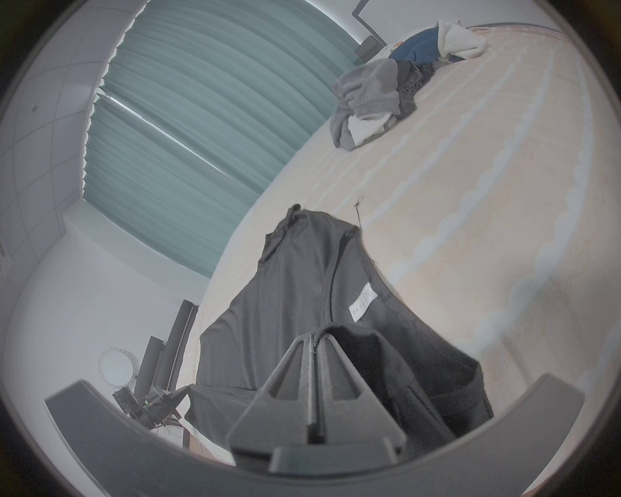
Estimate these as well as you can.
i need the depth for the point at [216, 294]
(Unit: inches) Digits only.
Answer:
26.8
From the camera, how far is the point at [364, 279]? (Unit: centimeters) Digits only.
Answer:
15.0
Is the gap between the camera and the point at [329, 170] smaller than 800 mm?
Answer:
Yes.
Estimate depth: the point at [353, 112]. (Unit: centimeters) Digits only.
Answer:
32.1
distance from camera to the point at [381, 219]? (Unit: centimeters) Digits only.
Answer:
17.7
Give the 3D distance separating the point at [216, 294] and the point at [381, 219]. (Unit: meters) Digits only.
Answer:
0.747
